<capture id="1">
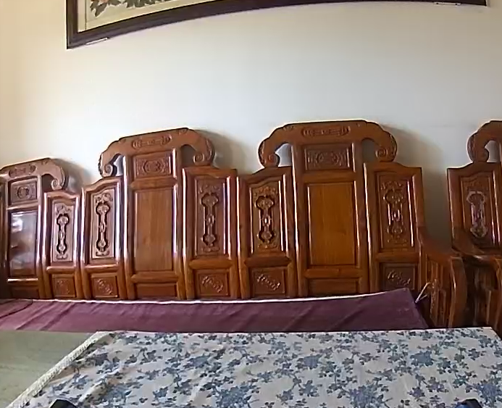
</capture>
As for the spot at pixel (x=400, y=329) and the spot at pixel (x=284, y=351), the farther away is the spot at pixel (x=400, y=329).
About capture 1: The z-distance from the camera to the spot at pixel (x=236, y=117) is 1.80 m.
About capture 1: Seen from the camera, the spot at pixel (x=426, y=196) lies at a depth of 1.66 m.
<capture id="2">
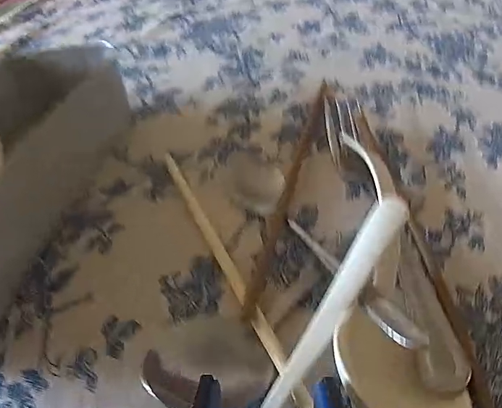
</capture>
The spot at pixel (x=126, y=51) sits 0.40 m from the camera.
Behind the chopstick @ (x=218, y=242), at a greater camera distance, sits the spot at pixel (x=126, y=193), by 0.04 m.
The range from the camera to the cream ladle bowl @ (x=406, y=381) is 0.14 m.
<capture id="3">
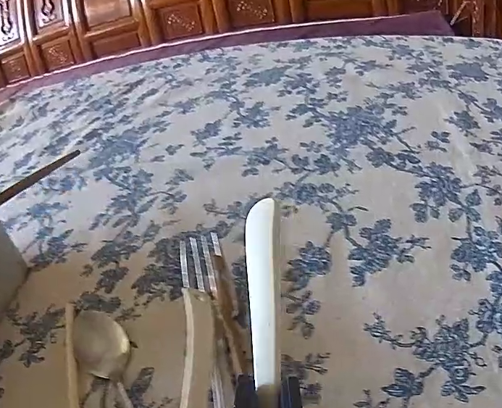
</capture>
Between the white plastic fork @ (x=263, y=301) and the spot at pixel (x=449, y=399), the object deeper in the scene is the spot at pixel (x=449, y=399).
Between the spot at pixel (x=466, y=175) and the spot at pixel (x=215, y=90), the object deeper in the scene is the spot at pixel (x=215, y=90).
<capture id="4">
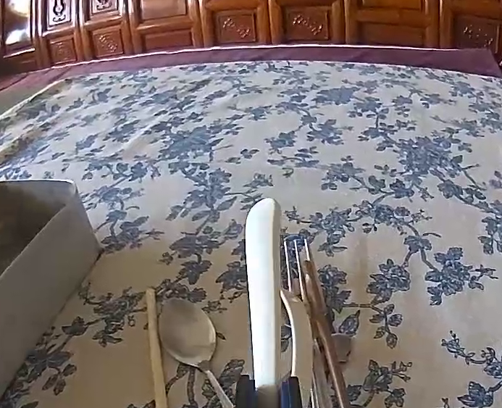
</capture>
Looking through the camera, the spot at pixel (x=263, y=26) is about 1.29 m away.
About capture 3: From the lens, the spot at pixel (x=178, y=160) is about 0.38 m away.
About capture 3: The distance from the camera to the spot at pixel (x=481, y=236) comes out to 0.24 m.
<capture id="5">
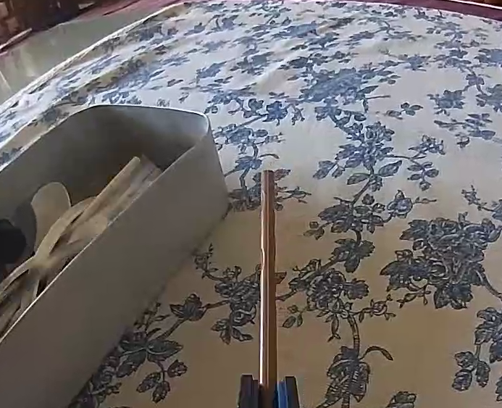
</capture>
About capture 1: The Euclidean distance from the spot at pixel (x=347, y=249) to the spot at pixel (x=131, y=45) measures 1.28 m.
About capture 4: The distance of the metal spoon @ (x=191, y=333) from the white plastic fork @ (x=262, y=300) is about 0.12 m.
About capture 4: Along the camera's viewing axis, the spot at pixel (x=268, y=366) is 0.12 m out.
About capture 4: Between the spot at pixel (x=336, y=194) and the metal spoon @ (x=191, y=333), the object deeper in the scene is the spot at pixel (x=336, y=194).
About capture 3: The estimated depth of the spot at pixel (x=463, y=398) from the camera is 0.16 m.
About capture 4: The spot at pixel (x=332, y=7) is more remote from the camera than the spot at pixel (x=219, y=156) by 0.78 m.
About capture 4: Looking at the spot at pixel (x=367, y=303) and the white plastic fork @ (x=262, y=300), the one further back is the spot at pixel (x=367, y=303).
